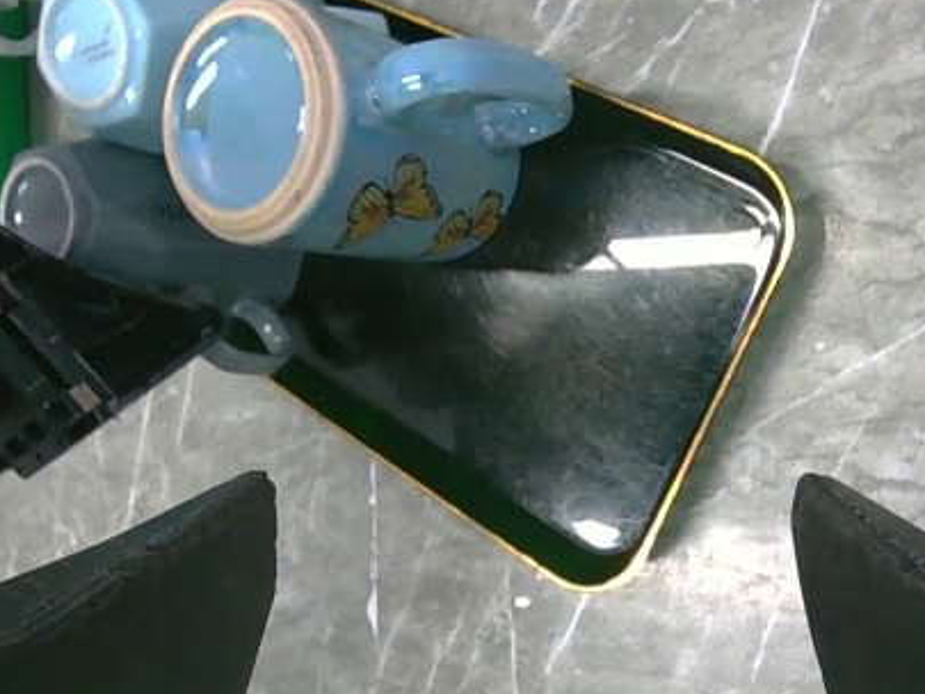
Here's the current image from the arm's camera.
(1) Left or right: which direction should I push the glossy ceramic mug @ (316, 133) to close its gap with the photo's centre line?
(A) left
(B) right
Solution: B
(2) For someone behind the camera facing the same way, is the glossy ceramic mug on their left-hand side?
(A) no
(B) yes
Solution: B
